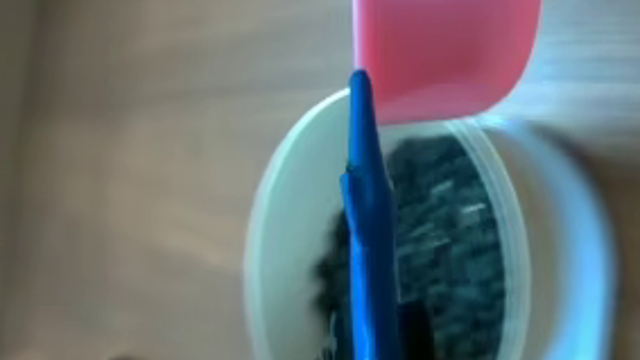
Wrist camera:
Tell me how much more distant the surface at column 16, row 354 is than the surface at column 451, row 30.
[1] 1371 millimeters [2] 816 millimeters [3] 2302 millimeters
[2] 816 millimeters
The surface at column 421, row 259 from the surface at column 1, row 161, distance?
[1] 776 millimeters [2] 2911 millimeters [3] 1873 millimeters [4] 1205 millimeters
[1] 776 millimeters
What distance is the surface at column 421, row 259 from the camera at?
[1] 1147 millimeters [2] 642 millimeters [3] 201 millimeters [4] 359 millimeters
[4] 359 millimeters
